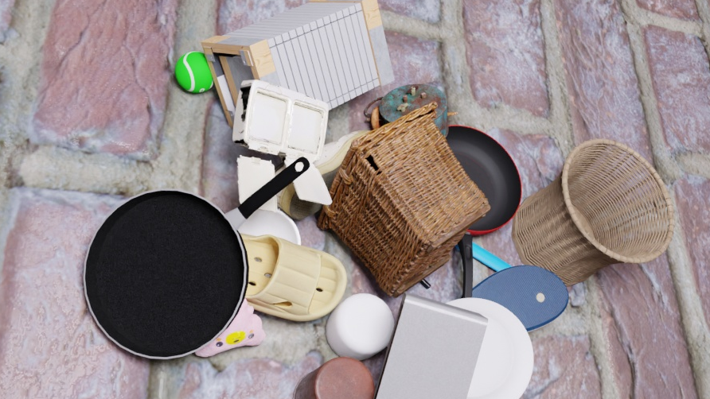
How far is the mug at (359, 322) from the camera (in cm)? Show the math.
Edge pixels: (325, 326), (394, 326)
Actual size across the view ≈ 10.5 cm
Apparent size = 394 - 325 = 69 px
Focal length ≈ 730 px
Distance from the camera = focal length * actual size / apparent size = 730 * 10.5 / 69 = 111.1 cm
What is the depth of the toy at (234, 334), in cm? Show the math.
Edge pixels: (248, 302), (196, 355)
Actual size across the view ≈ 10.5 cm
Apparent size = sqrt((248 - 196)^2 + (355 - 302)^2) = 74 px
Distance from the camera = focal length * actual size / apparent size = 730 * 10.5 / 74 = 103.6 cm
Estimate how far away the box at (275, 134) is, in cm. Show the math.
Edge pixels: (242, 82), (329, 204)
Actual size across the view ≈ 21.5 cm
Apparent size = sqrt((329 - 242)^2 + (204 - 82)^2) = 150 px
Distance from the camera = focal length * actual size / apparent size = 730 * 21.5 / 150 = 104.6 cm
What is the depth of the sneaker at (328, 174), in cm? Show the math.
Edge pixels: (368, 130), (287, 215)
Actual size across the view ≈ 19.0 cm
Apparent size = sqrt((368 - 287)^2 + (215 - 130)^2) = 117 px
Distance from the camera = focal length * actual size / apparent size = 730 * 19.0 / 117 = 118.5 cm
